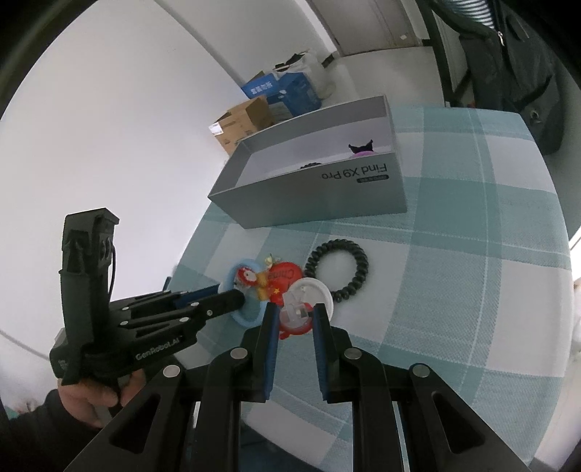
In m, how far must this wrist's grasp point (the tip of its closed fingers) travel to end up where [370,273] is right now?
0.064

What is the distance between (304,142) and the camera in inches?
9.23

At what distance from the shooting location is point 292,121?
21.3 centimetres

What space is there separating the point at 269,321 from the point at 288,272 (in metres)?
0.095

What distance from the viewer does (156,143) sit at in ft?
2.595

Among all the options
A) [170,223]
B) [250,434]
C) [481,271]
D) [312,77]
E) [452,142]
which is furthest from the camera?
[312,77]

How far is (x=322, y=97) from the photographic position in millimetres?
1203

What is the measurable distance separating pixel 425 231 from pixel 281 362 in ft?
0.488

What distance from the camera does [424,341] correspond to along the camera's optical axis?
116 millimetres

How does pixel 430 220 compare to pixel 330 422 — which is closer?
pixel 330 422

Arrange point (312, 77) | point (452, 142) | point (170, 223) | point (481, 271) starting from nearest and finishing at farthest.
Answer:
point (481, 271) < point (452, 142) < point (170, 223) < point (312, 77)

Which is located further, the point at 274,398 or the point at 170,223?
the point at 170,223

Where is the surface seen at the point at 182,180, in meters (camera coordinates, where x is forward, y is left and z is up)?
(0.939, 0.551, 0.341)

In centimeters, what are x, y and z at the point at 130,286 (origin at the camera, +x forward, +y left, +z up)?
(82.2, 76.8, -15.9)

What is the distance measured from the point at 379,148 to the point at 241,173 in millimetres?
161

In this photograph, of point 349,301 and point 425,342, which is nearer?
point 425,342

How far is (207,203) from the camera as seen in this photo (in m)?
1.066

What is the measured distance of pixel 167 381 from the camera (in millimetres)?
56

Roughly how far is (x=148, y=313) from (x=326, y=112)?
0.853 feet

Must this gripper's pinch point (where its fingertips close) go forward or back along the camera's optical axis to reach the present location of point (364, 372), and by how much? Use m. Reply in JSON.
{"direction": "back", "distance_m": 0.066}

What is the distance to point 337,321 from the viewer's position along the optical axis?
6.03 inches

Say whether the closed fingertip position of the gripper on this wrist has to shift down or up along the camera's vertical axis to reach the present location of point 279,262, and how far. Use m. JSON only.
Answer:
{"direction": "up", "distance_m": 0.026}

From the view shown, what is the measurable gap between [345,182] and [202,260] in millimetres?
205

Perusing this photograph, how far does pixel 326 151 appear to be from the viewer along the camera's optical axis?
23.5 cm

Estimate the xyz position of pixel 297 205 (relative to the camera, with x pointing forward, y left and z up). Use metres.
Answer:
(0.193, -0.001, 0.040)

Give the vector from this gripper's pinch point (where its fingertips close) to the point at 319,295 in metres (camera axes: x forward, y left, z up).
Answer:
(0.018, -0.014, 0.008)

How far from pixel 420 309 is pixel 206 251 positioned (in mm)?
253
